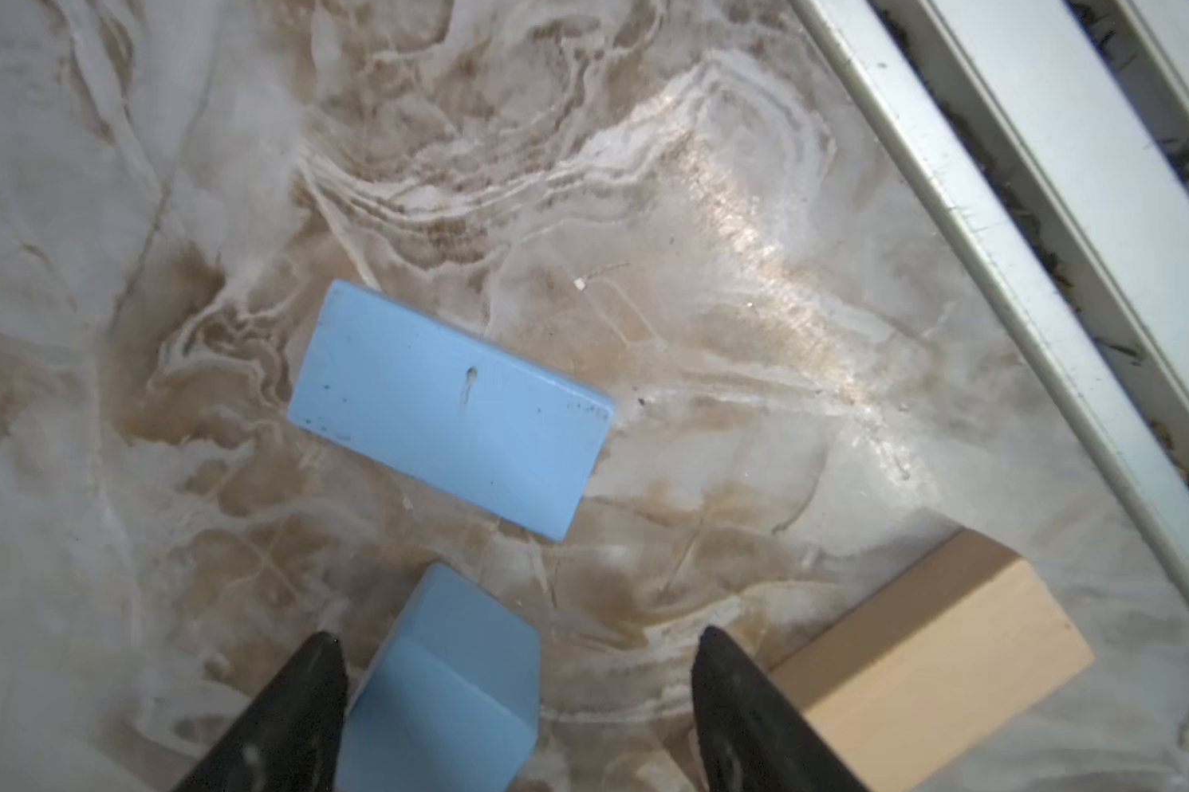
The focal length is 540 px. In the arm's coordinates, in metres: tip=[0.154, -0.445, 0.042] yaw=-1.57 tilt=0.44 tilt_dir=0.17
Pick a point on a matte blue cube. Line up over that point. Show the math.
Matte blue cube: at (442, 690)
Going straight down, the gripper lands at: (530, 581)
Error right in the picture ≈ -0.014 m
Error up in the picture ≈ -0.004 m
Picture right, in the arm's axes = (cos(yaw), sin(yaw)) = (cos(-1.57), sin(-1.57)) = (0.001, -1.000)
Picture up, in the arm's axes = (-sin(yaw), cos(yaw)) = (1.000, 0.001)
Move = error right × picture right + error up × picture up = -0.014 × (0.001, -1.000) + (-0.004) × (1.000, 0.001) = (-0.004, 0.014) m
Target = tip + move = (0.154, -0.445) + (-0.004, 0.014) = (0.150, -0.431) m
Distance to move = √((-0.004)² + 0.014²) = 0.015 m
Lined up before the move (within 0.02 m)? 0.015 < 0.02, so yes
